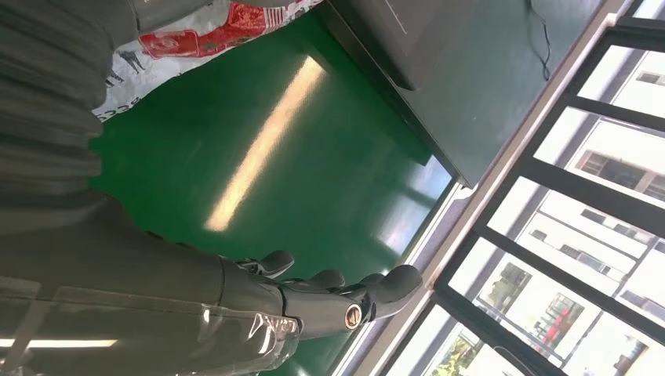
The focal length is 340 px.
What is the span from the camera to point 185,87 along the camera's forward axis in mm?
230
